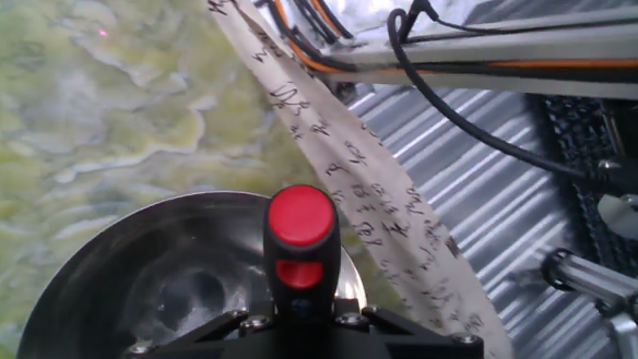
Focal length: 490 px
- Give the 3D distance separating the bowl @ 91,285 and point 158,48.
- About 218 millimeters apart.
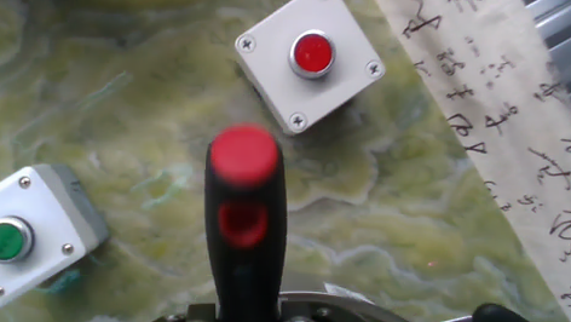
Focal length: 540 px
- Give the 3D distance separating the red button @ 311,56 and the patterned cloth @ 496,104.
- About 179 millimeters apart.
